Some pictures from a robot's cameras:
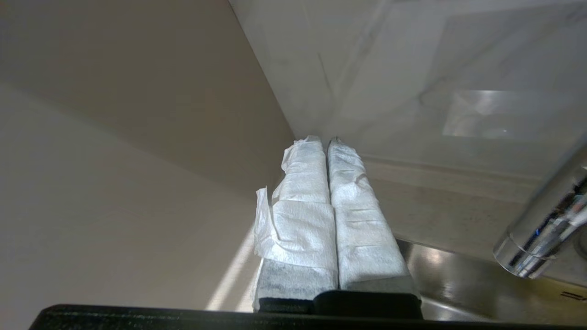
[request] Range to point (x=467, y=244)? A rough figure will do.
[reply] 40 centimetres
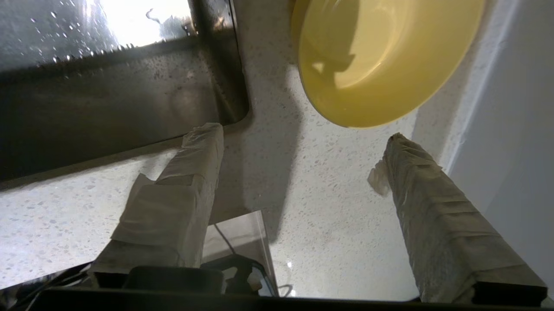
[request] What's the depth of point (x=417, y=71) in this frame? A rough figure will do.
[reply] 21 centimetres
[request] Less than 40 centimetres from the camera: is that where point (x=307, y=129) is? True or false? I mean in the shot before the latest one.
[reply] False
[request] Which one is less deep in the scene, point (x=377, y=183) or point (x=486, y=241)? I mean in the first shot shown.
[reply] Point (x=486, y=241)
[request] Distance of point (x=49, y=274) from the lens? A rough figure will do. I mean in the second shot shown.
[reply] 25 centimetres
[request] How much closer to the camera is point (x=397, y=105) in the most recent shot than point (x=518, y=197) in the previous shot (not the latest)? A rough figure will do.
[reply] 21 centimetres
